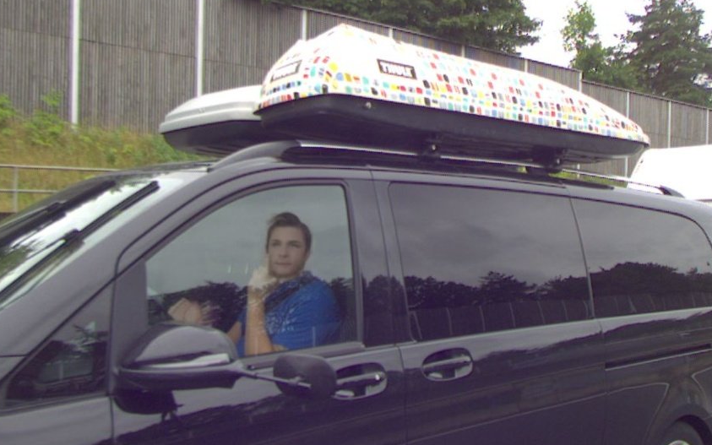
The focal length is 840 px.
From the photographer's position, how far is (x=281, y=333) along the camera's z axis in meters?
4.10

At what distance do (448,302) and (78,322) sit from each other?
1.42 metres

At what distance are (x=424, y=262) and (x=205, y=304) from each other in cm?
112

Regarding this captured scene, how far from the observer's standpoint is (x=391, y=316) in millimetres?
3331

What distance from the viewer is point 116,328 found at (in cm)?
297

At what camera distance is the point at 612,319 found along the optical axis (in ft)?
12.0

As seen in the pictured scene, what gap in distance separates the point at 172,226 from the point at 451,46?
1.55m

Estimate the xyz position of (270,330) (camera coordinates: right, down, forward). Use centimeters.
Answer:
(-41, 50, 403)

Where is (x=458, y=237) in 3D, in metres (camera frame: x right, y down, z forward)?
(0.41, 0.06, 3.35)

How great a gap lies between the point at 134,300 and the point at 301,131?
55.9 inches

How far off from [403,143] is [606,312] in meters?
1.17

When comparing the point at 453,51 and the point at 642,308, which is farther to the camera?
the point at 642,308

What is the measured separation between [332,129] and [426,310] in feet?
3.42

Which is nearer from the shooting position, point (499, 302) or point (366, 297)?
point (366, 297)

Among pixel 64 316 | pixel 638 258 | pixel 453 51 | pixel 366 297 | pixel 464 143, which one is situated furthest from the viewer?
pixel 638 258

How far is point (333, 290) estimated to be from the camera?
115 inches

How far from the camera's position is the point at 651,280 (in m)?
3.87

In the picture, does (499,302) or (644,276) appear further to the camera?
(644,276)

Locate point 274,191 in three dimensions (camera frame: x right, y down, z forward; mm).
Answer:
(-322, -118, 3313)

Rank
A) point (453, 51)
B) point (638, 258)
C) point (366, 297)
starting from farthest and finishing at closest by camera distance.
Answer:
point (638, 258), point (453, 51), point (366, 297)

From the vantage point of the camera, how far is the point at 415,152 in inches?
135

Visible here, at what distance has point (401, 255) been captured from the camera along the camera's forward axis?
281 centimetres

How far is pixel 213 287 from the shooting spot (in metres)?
2.82
